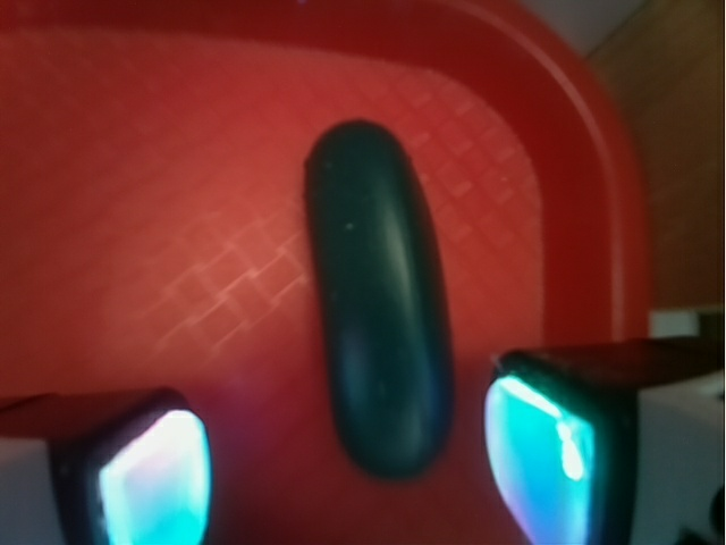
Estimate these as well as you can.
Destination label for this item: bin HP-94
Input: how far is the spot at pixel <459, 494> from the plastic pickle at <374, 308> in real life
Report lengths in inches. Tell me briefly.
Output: Around 2.1 in, point to point.
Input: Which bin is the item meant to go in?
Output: Bin HP-94
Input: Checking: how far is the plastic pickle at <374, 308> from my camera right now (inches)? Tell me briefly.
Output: Looks like 3.0 in.
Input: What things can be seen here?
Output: A dark green elongated object, a red tray, two gripper fingers with shiny pads, and part of a brown surface.
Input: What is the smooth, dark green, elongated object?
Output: Possibly a toy cucumber or zucchini
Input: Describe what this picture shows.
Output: A dark green, cucumber-like object lies in a red tray with a textured bottom, with the two fingers of a gripper in the foreground.
